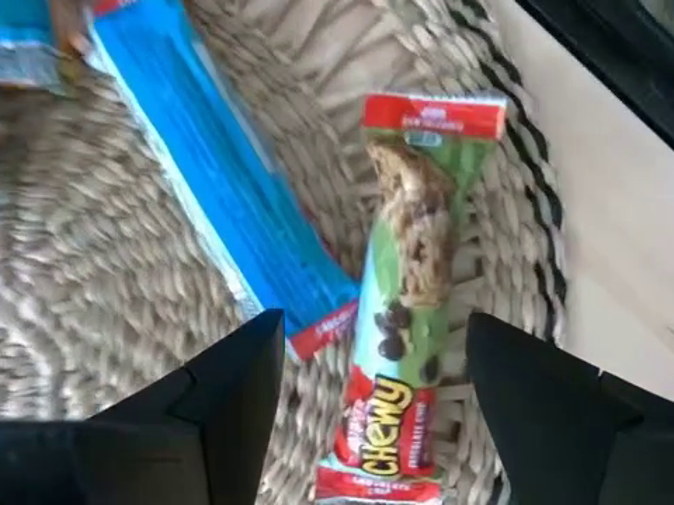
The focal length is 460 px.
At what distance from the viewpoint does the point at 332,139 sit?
157mm

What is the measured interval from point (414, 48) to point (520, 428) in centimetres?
12.4

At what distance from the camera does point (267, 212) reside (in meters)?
0.138

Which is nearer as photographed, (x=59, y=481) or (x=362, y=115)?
(x=59, y=481)

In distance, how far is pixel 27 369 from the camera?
0.161 meters

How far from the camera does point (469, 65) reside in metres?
0.152

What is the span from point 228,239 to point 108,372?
71 millimetres

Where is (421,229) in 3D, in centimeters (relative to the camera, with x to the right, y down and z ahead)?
(2.4, -0.7, 13.0)

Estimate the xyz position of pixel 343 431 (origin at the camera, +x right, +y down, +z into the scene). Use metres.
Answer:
(0.002, 0.055, 0.140)

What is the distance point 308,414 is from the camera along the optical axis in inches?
6.31

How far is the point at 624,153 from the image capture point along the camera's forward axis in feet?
0.512

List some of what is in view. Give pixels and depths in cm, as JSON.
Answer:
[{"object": "green-and-red bar", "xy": [400, 312], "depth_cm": 13.1}, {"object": "long blue bar", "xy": [204, 160], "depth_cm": 13.5}]

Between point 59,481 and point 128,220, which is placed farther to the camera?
point 128,220

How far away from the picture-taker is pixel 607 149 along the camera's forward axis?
0.156 m

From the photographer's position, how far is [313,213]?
157 mm

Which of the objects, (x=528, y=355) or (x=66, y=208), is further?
(x=66, y=208)

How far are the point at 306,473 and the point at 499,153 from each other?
5.15 inches

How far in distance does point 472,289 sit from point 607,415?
99 millimetres
